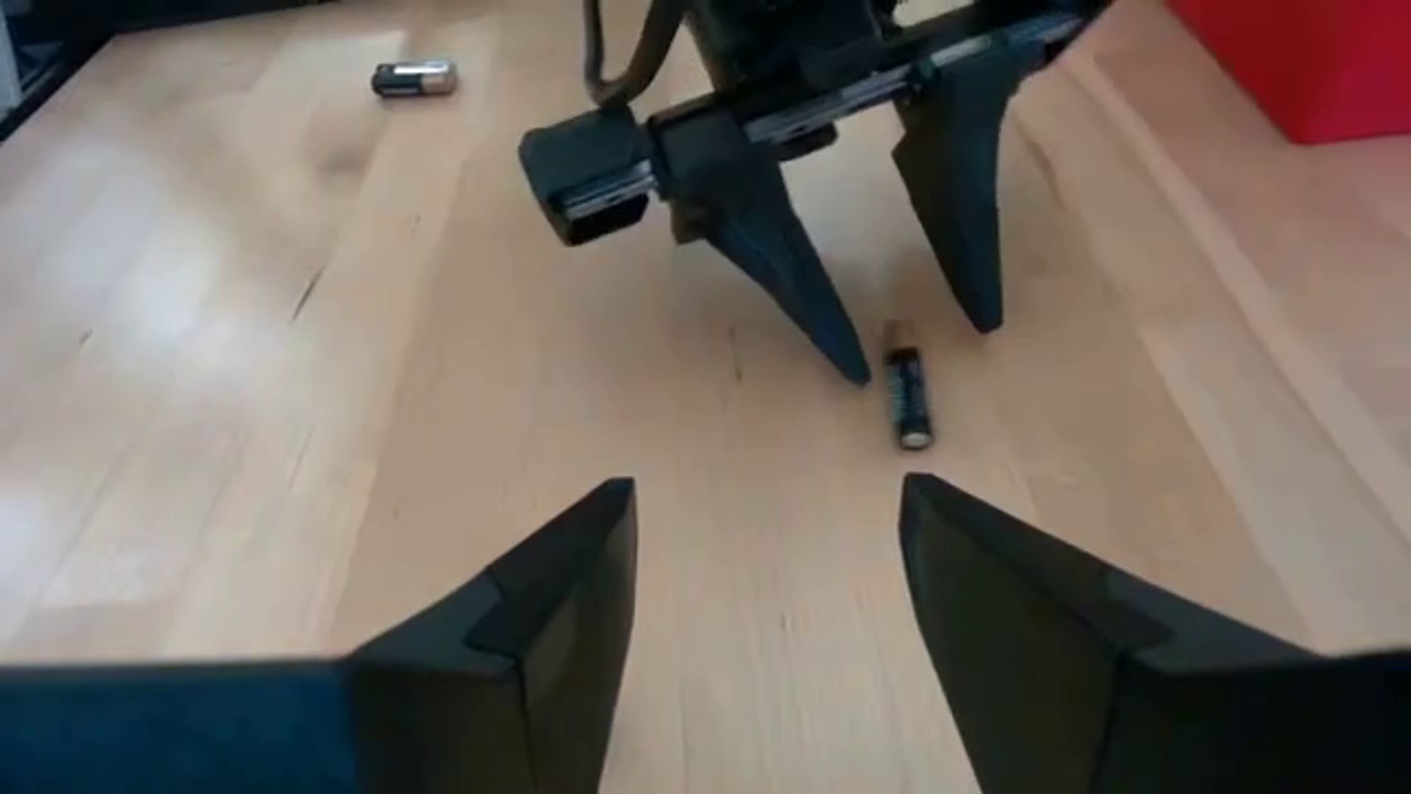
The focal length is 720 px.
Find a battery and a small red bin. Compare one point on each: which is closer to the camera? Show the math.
Battery: pixel (419, 78), depth: about 35.8 cm
Small red bin: pixel (1315, 54), depth: about 24.2 cm
Depths: 24.2 < 35.8
Answer: small red bin
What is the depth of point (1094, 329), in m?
0.22
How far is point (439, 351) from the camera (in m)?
0.25
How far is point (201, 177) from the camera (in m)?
0.34
